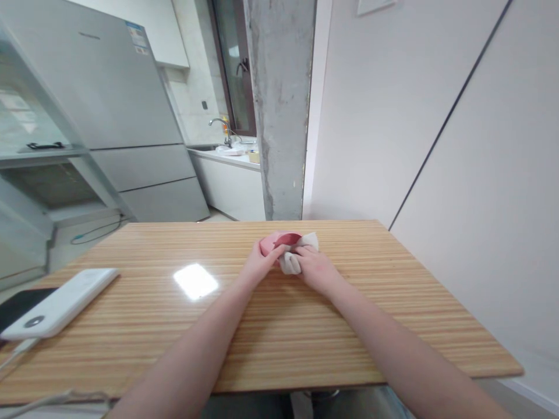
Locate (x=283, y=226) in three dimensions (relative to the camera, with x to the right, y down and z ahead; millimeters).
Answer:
(15, 75, 607)

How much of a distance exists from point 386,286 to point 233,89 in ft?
7.452

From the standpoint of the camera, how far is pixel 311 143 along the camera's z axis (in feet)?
2.066

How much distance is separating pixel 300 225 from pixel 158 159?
4.136 feet

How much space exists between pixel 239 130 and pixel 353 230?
2.010 m

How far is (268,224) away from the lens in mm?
622

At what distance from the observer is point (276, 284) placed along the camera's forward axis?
39.2 centimetres

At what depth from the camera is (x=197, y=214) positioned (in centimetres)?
172.2

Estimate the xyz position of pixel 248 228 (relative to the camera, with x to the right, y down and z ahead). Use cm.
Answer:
(-10.0, 8.1, 60.3)

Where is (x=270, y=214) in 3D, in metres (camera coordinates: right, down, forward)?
(-0.048, 0.037, 1.040)

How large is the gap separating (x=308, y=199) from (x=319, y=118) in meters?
0.417

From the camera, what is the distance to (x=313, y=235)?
0.409 metres

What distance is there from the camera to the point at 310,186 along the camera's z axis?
774 mm

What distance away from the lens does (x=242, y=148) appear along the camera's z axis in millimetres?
1305

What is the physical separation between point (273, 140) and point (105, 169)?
1.163m

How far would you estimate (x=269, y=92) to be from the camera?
61.2 centimetres

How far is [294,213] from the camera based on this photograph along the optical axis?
0.868 m

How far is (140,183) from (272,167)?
1.060 m
